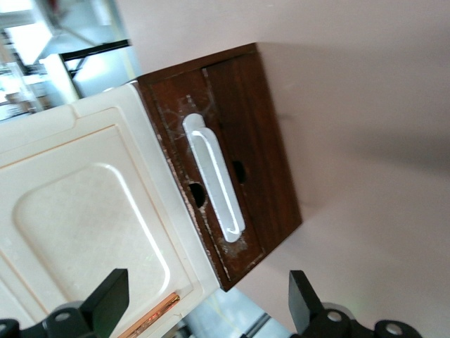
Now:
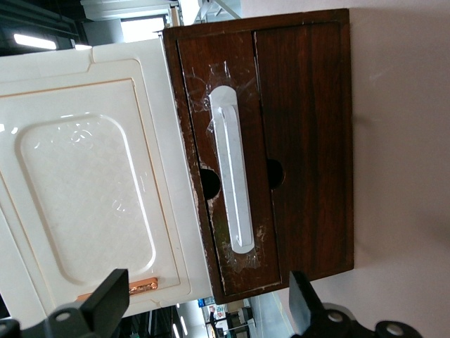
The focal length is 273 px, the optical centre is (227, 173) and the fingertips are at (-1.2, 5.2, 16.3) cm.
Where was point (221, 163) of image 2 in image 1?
[204, 174]
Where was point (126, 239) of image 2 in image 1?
[141, 269]
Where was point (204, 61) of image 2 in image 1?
[173, 97]
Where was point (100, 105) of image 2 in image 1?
[91, 155]
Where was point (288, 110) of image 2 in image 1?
[238, 121]
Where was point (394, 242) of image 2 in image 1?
[329, 189]
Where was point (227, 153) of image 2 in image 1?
[212, 165]
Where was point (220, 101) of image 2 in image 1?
[192, 126]
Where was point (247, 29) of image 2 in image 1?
[198, 67]
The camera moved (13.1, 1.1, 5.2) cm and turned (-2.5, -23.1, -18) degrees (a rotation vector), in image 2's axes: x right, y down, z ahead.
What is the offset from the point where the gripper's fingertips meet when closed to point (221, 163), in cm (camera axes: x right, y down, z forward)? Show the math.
Match in image 1: (204, 174)
Lens distortion: small
With the camera's turn undone = (204, 174) rotated by (2.5, 23.1, 18) degrees = (318, 172)
Disparity in x = 318 - 221 = 97 px
Pixels from centre = 318 - 227 = 91 px
Depth = (focal length * move right - pixels from centre * move ahead) / disparity = (273 * 13.1 - 91 * 5.2) / 97 = (3576.3 - 473.2) / 97 = 3103.1 / 97 = 32.0 cm
Right of the camera = (x - centre x) * depth / focal length = (221 - 227) * 32.0 / 273 = -0.7 cm
Down from the camera = (y - centre y) * depth / focal length = (163 - 173) * 32.0 / 273 = -1.2 cm
From the fingertips = (right, down, depth) - fingertips = (-0.7, -1.2, 32.0) - (-1.2, 5.2, 16.3) = (0.5, -6.4, 15.7) cm
Between the fingers? no
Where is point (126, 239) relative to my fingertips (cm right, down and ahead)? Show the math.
Match in image 1: (141, 269)
Lens distortion: small
With the camera's turn undone = (141, 269) rotated by (2.5, 23.1, 18) degrees = (231, 238)
Disparity in x = 231 - 126 = 105 px
Pixels from centre = 231 - 227 = 4 px
Depth = (focal length * move right - pixels from centre * move ahead) / disparity = (273 * 13.1 - 4 * 5.2) / 105 = (3576.3 - 20.8) / 105 = 3555.5 / 105 = 33.9 cm
Right of the camera = (x - centre x) * depth / focal length = (126 - 227) * 33.9 / 273 = -12.5 cm
Down from the camera = (y - centre y) * depth / focal length = (239 - 173) * 33.9 / 273 = 8.2 cm
From the fingertips = (right, down, depth) - fingertips = (-12.5, 8.2, 33.9) - (-1.2, 5.2, 16.3) = (-11.3, 3.0, 17.6) cm
Between the fingers? no
